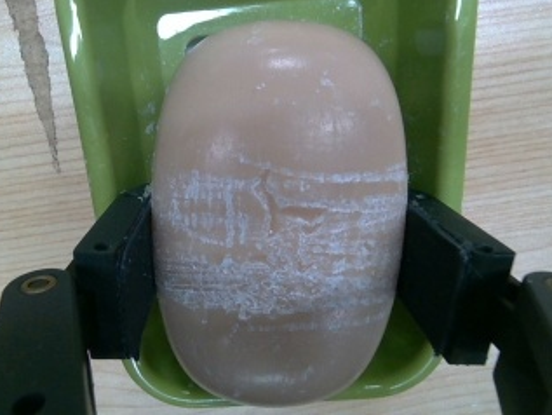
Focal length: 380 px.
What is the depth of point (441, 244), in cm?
6.9
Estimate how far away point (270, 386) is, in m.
0.076
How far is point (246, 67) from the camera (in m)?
0.065
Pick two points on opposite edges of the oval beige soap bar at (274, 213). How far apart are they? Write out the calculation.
Real span ≈ 4.8 cm
Edge pixels: (154, 213), (403, 213)
Apparent span = 403 - 154 = 249 px
